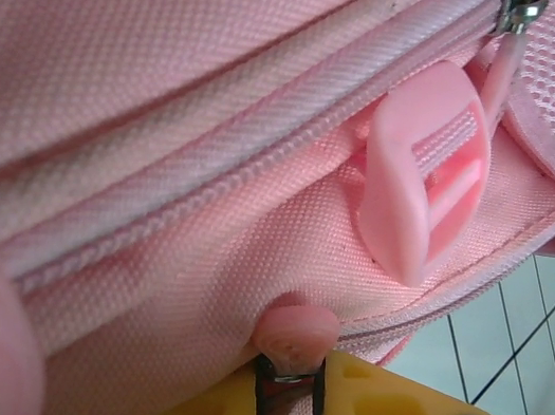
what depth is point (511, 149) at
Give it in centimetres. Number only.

10.5

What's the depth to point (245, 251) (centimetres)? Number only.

6.9

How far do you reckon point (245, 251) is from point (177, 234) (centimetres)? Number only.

1.5

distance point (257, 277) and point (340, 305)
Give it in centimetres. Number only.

2.1

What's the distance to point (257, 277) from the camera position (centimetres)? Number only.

7.0

